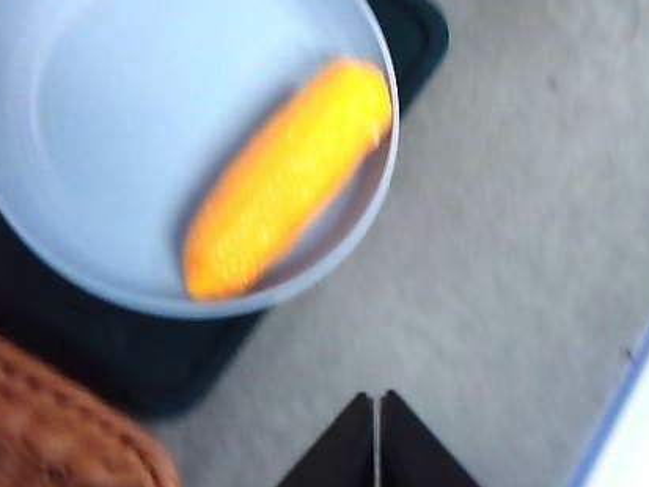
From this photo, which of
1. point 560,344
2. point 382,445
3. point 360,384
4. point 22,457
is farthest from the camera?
point 560,344

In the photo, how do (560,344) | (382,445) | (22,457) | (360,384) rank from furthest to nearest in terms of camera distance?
(560,344) > (360,384) > (22,457) > (382,445)

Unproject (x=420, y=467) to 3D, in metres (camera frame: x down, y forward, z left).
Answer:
(0.029, 0.092, -0.012)

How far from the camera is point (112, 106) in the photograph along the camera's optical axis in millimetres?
373

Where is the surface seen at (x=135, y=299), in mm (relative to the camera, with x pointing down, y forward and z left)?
(26, 338, 87)

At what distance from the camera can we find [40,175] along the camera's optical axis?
356 mm

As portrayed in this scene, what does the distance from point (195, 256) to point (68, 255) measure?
0.06 meters

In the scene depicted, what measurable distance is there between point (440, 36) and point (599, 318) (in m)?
0.19

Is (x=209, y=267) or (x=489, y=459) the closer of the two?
(x=209, y=267)

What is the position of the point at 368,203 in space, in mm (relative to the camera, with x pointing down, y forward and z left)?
(-21, 364, -23)

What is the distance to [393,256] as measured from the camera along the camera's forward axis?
39.2 cm

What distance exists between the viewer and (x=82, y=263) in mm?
343

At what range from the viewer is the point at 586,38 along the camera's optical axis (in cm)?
43.4

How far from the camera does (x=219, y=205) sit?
344 millimetres

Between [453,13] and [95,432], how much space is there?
0.977 ft

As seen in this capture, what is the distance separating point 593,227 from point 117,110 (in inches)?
10.88

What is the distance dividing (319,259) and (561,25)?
219mm

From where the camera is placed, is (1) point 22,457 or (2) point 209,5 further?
(2) point 209,5

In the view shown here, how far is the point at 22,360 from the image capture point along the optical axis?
0.29 m

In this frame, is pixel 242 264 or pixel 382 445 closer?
pixel 382 445

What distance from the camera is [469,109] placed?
41.4 cm

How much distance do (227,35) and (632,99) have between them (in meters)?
0.25

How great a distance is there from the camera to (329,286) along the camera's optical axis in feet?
1.26
